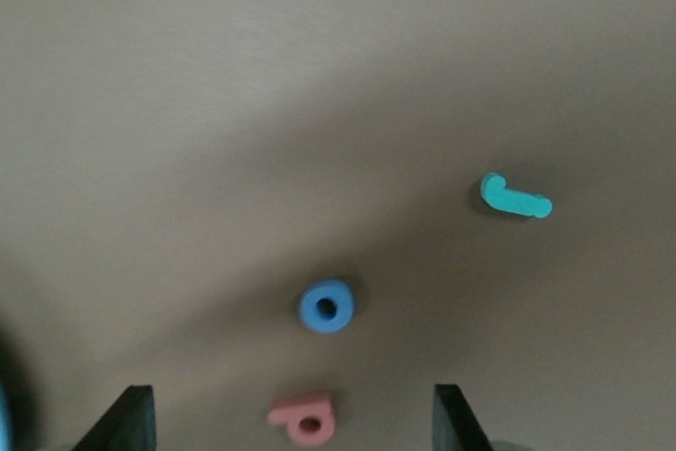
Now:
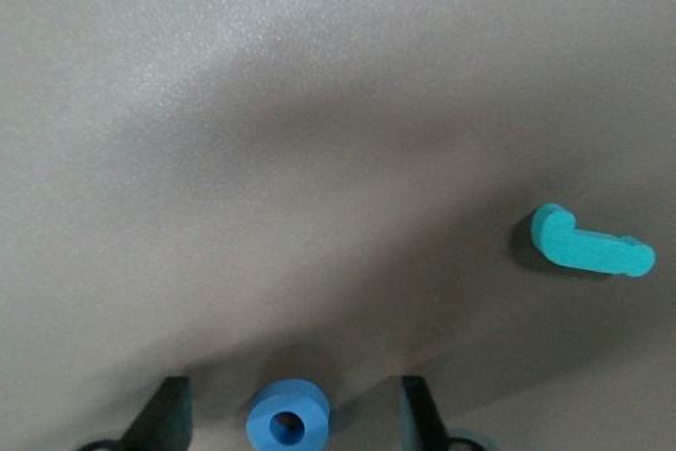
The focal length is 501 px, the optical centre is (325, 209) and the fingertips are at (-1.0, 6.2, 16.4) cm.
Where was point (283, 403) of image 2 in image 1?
[323, 293]
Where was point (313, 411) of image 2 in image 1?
[343, 297]
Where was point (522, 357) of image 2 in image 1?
[476, 269]
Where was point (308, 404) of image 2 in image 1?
[339, 293]
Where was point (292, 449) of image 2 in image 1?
[329, 323]
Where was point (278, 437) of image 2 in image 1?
[319, 316]
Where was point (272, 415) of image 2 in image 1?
[315, 302]
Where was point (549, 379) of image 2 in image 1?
[493, 284]
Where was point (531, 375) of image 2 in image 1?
[482, 281]
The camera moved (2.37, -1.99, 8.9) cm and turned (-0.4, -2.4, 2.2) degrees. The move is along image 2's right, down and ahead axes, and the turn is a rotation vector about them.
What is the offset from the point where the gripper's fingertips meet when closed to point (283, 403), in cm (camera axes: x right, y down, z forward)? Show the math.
Same point in image 1: (323, 293)
Lens distortion: small
Without the rotation = (323, 293) rotated by (0.4, 2.4, -2.2) degrees = (347, 289)
Shift in y = 289 - 403 = -114 px
Pixels from centre = 289 - 209 = 80 px
Depth = (focal length · move down - pixels from centre · move ahead) / shift = (501 · (-1.99) - 80 · 8.9) / (-114) = (-996.99 - 712) / (-114) = -1708.99 / (-114) = 15.0 cm
Right of the camera = (x - centre x) · depth / focal length = (283 - 325) · 15.0 / 501 = -1.3 cm
Down from the camera = (y - centre y) · depth / focal length = (403 - 209) · 15.0 / 501 = 5.8 cm
From the fingertips = (right, down, depth) - fingertips = (-1.3, 5.8, 15.0) - (-1.0, 6.2, 16.4) = (-0.3, -0.4, -1.4) cm
Between the fingers? yes
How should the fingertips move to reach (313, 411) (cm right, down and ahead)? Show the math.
Same point in image 1: (343, 297)
Lens distortion: small
Without the rotation = (343, 297) rotated by (0.4, 2.4, -2.2) degrees = (367, 292)
Shift in y = 292 - 411 = -119 px
Pixels from centre = 292 - 209 = 83 px
Depth = (focal length · move down - pixels from centre · move ahead) / shift = (501 · (-1.99) - 83 · 8.9) / (-119) = (-996.99 - 738.7) / (-119) = -1735.69 / (-119) = 14.6 cm
Right of the camera = (x - centre x) · depth / focal length = (313 - 325) · 14.6 / 501 = -0.3 cm
Down from the camera = (y - centre y) · depth / focal length = (411 - 209) · 14.6 / 501 = 5.9 cm
From the fingertips = (right, down, depth) - fingertips = (-0.3, 5.9, 14.6) - (-1.0, 6.2, 16.4) = (0.7, -0.3, -1.8) cm
Between the fingers? yes
